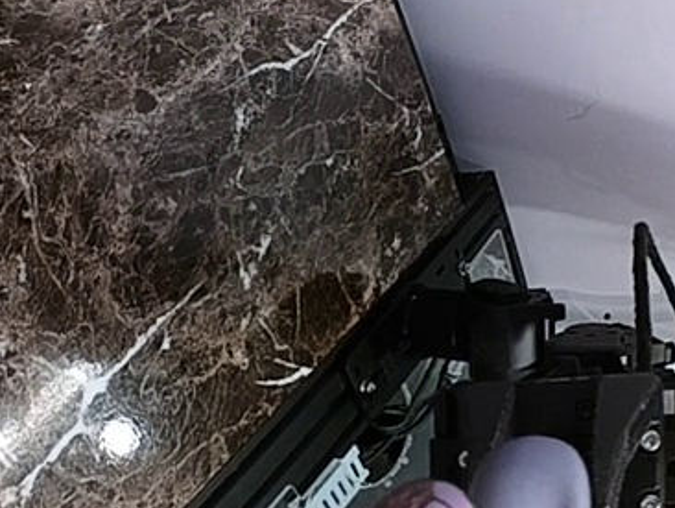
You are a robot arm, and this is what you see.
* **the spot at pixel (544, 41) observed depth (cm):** 57.4
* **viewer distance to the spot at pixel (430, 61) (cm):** 66.5
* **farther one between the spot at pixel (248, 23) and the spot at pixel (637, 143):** spot at pixel (637, 143)
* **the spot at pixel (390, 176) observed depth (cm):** 56.1
